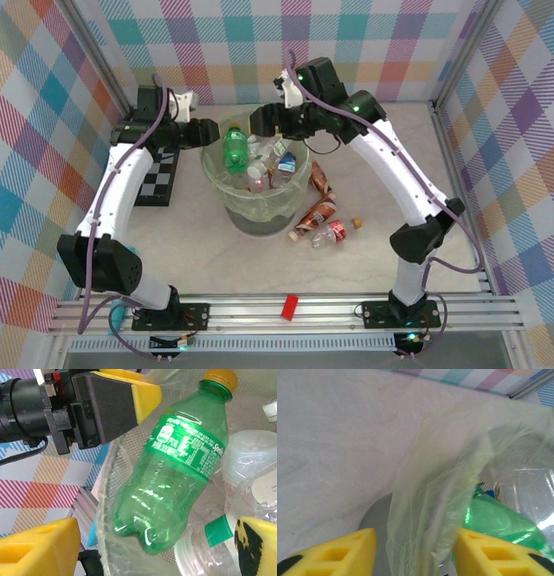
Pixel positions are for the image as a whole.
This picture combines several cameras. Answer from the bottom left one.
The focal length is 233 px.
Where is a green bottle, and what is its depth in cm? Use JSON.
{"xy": [179, 471], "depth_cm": 16.7}
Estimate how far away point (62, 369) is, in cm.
19.3
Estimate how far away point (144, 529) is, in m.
0.17
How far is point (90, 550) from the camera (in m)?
0.50
